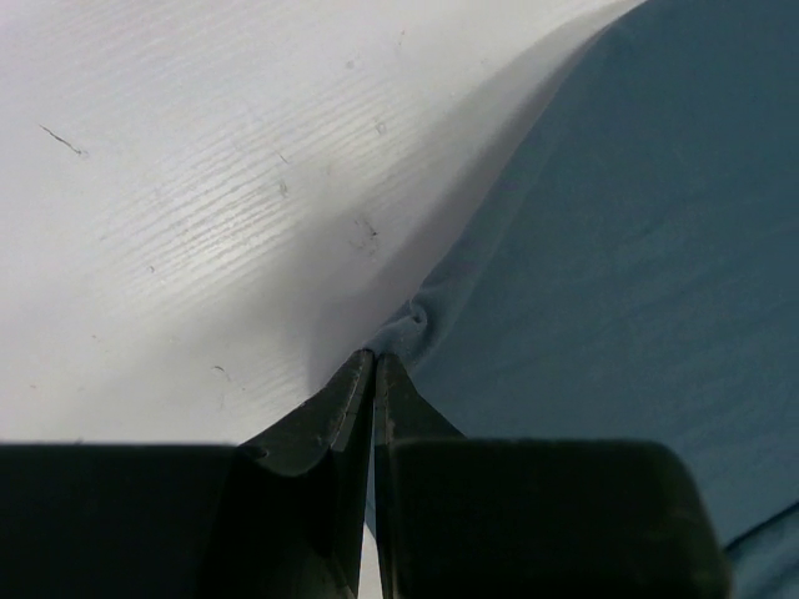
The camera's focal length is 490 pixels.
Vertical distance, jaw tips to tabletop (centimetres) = 8.4
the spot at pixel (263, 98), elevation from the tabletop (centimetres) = 0.0
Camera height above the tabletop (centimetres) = 22.5
